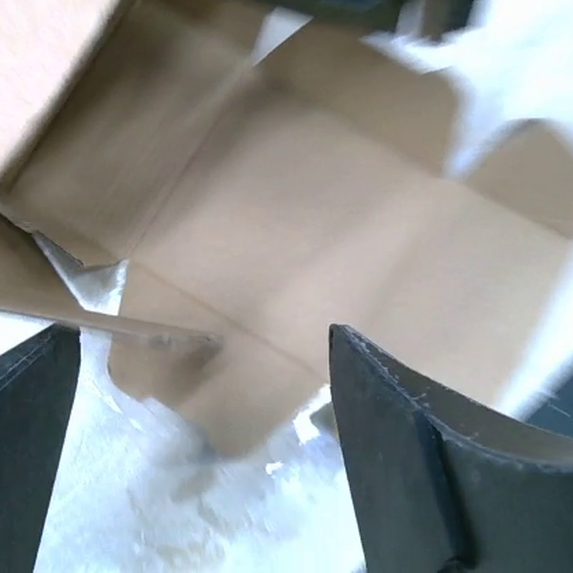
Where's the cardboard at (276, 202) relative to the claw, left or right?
right
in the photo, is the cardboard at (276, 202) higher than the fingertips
yes
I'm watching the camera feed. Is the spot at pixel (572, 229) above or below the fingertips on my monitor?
above
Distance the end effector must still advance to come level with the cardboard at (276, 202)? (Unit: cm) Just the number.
9.1
